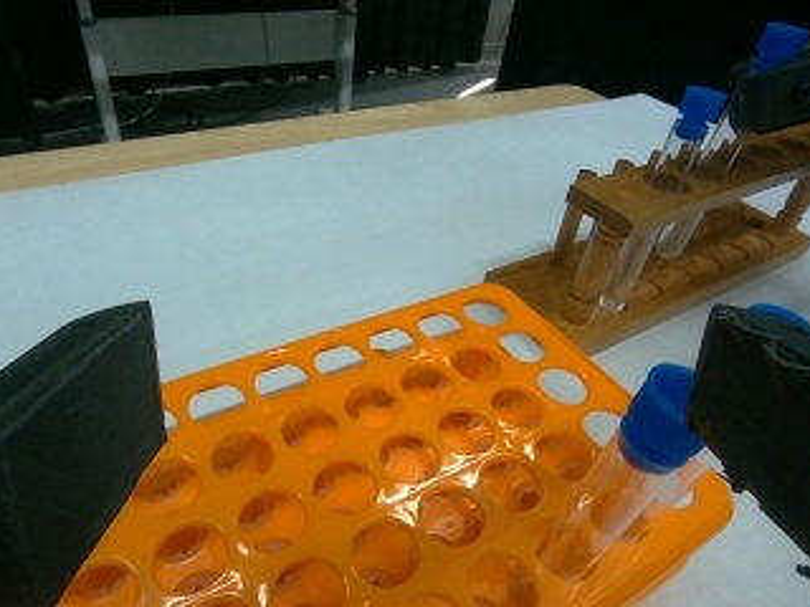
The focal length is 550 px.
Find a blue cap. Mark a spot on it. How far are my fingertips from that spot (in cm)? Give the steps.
Where the fingertips would meet: at (419, 340), depth ~ 11.4 cm
Blue cap: at (656, 441), depth ~ 10.7 cm
Forward = object depth - fingertip depth = 10.7 - 11.4 = -0.7 cm
Right of the fingertips ~ 4.6 cm
Down from the fingertips ~ 1.9 cm
Straight-line distance = sqrt(forward**2 + right**2 + down**2) = sqrt((-0.7)**2 + 4.6**2 + 1.9**2) = 5.0 cm
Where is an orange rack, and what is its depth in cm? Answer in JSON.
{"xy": [378, 474], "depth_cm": 16.3}
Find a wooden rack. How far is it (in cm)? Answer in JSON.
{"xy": [745, 241], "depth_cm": 36.1}
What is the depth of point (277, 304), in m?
0.29
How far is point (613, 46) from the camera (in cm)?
127.9
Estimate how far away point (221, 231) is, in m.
0.34
